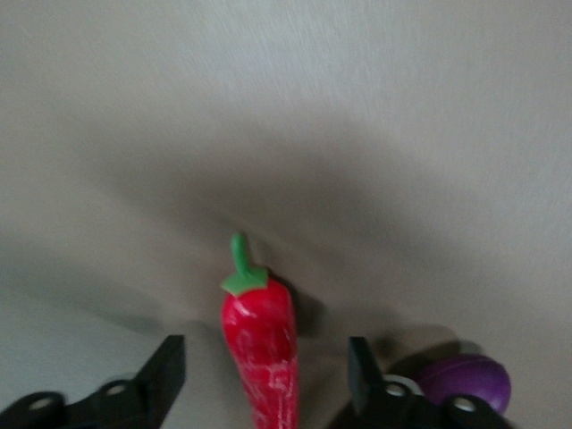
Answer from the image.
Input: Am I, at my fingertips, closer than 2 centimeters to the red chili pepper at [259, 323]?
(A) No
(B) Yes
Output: (A)
